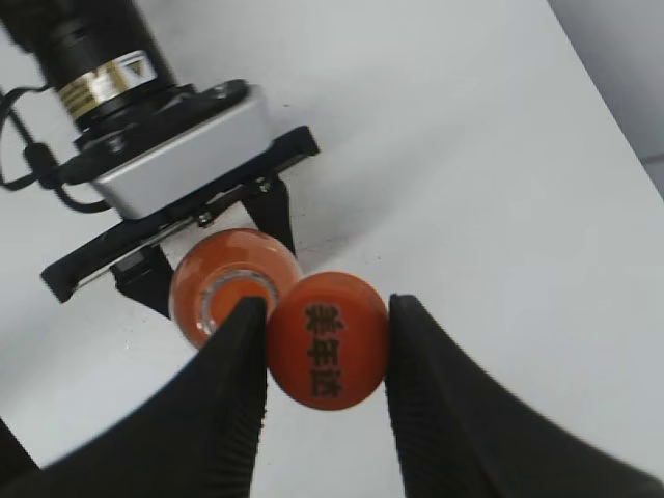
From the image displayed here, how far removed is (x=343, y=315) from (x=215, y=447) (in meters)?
0.047

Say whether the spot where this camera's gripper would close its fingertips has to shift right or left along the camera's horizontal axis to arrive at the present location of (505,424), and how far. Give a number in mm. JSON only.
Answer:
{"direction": "right", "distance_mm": 25}

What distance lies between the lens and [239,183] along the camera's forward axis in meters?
0.276

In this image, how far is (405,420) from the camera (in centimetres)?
10.1

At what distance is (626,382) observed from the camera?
46.8 cm

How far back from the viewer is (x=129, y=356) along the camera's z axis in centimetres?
38.4

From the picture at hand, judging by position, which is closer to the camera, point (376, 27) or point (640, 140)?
point (376, 27)

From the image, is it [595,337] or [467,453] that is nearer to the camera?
[467,453]

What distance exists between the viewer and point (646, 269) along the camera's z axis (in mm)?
480

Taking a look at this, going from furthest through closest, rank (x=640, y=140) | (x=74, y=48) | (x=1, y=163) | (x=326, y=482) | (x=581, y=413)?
(x=640, y=140) → (x=581, y=413) → (x=326, y=482) → (x=1, y=163) → (x=74, y=48)

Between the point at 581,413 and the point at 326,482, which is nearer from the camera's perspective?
the point at 326,482

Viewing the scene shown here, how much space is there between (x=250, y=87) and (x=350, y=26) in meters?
0.254

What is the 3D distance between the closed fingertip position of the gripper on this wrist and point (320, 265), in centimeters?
29.6

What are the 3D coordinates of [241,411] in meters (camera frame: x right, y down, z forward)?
(-0.016, 0.031, 0.087)

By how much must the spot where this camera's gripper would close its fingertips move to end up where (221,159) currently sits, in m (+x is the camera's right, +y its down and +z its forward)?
(-0.044, -0.054, 0.084)

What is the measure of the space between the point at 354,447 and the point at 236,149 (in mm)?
300

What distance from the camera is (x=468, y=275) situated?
1.456 ft

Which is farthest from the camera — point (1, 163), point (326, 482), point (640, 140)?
point (640, 140)

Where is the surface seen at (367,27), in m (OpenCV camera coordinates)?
(0.028, -0.172, 0.435)

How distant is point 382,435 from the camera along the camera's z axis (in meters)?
0.420

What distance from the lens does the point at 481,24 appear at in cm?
45.7

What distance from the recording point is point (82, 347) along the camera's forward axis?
0.377 m

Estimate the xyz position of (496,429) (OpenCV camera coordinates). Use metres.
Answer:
(0.022, 0.027, 0.069)

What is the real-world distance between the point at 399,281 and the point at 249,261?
241mm

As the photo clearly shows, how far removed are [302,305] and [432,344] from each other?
3.1 cm

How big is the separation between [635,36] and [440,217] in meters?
0.271

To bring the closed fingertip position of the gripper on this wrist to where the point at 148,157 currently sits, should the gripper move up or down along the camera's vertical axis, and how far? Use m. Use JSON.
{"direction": "up", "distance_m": 0.053}
